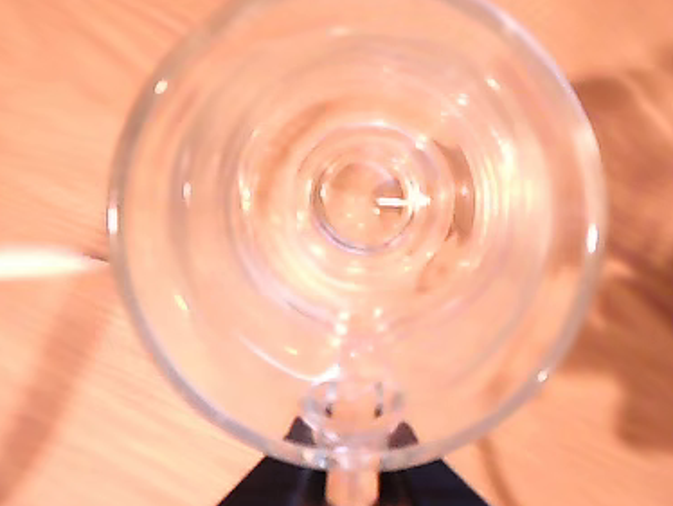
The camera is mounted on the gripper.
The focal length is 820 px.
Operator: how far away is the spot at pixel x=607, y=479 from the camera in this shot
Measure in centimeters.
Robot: 27.1 centimeters
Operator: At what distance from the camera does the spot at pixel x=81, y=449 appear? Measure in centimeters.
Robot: 31.2 centimeters
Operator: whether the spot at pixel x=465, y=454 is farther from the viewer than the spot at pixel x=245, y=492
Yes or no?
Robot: Yes
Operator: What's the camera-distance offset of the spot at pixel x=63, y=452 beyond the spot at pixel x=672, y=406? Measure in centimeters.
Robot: 4.5 centimeters
